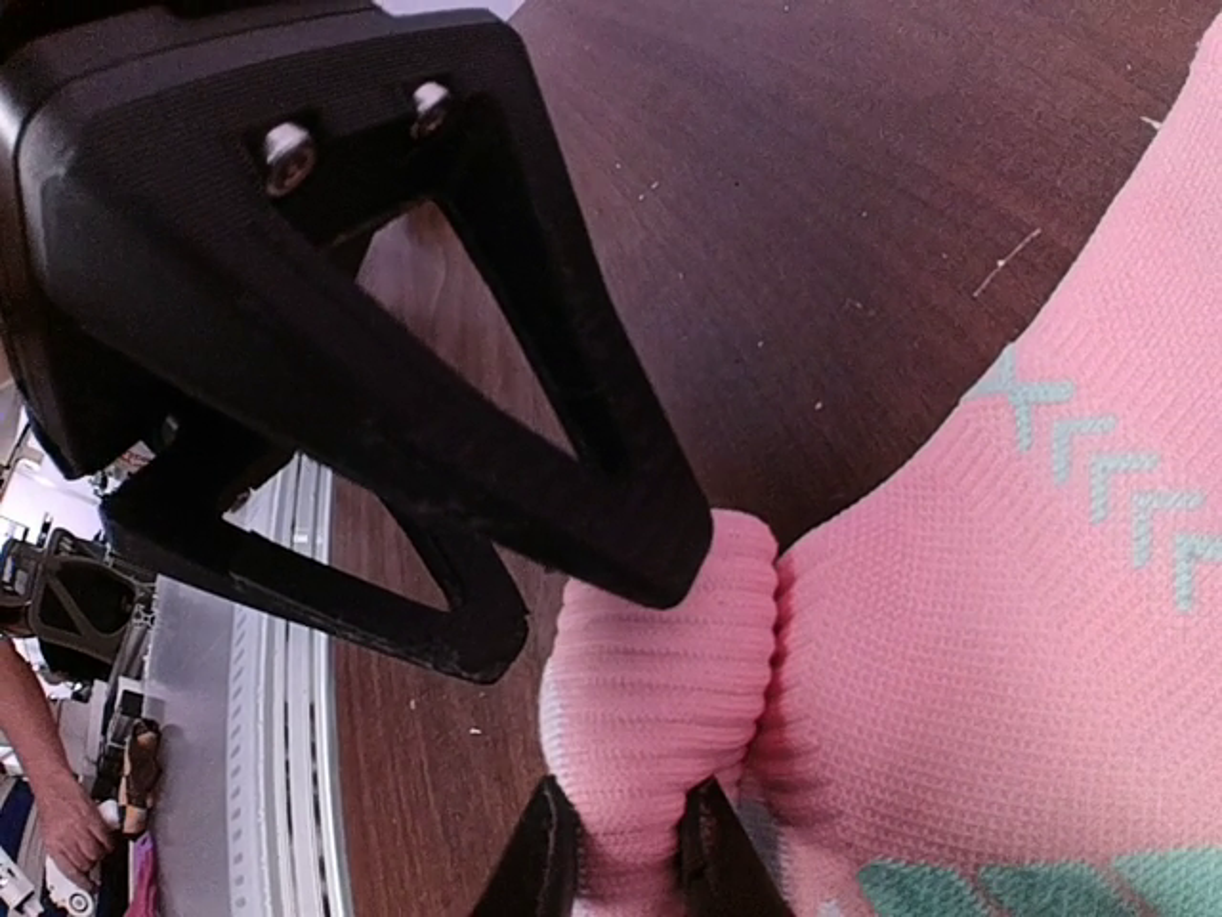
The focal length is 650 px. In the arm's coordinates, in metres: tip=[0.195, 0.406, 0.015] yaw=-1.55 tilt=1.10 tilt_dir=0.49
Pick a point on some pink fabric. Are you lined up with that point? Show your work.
Pink fabric: at (995, 692)
Spot straight below the gripper: (685, 798)
Error right in the image ~ 0.055 m
Error up in the image ~ 0.010 m
Image right, in the arm's axes = (cos(yaw), sin(yaw)) = (cos(-1.55), sin(-1.55)) = (0.021, -1.000)
Image up, in the arm's axes = (-sin(yaw), cos(yaw)) = (1.000, 0.021)
Move = error right * image right + error up * image up = 0.055 * (0.021, -1.000) + 0.010 * (1.000, 0.021) = (0.011, -0.055) m
Goal = tip + move = (0.195, 0.406) + (0.011, -0.055) = (0.206, 0.351) m
Length of the move = sqrt(0.011**2 + (-0.055)**2) = 0.056 m
Lined up (within 0.02 m)? 0.056 >= 0.02, so no
